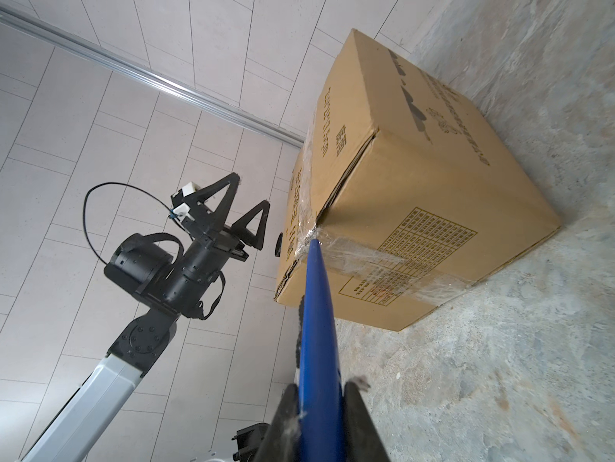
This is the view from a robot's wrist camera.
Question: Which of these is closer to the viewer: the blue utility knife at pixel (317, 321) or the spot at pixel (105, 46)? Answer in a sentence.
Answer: The blue utility knife at pixel (317, 321) is nearer.

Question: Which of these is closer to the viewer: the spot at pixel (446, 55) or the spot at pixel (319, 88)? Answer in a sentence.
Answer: The spot at pixel (446, 55) is nearer.

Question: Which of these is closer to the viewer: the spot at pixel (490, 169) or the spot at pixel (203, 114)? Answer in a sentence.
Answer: The spot at pixel (490, 169) is nearer.

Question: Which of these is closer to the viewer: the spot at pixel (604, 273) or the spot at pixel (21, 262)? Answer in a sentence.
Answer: The spot at pixel (604, 273) is nearer.

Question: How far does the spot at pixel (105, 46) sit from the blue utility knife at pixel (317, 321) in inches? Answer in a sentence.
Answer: I get 39.3 inches.

